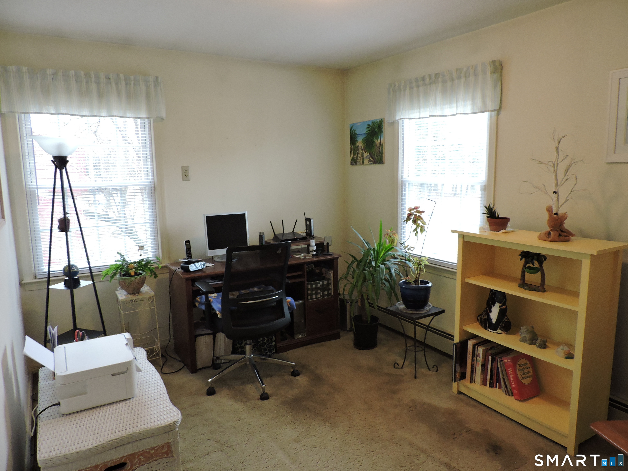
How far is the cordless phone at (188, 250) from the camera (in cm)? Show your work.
Opposite edges: (187, 239), (188, 259)
Physical size across the view ≈ 16.0 cm
Size in the image = √((188 - 187)² + (259 - 239)²) = 20 px
Focal length ≈ 440 px
Depth = focal length · physical size / size in the image = 440 · 16.0 / 20 = 352.0 cm
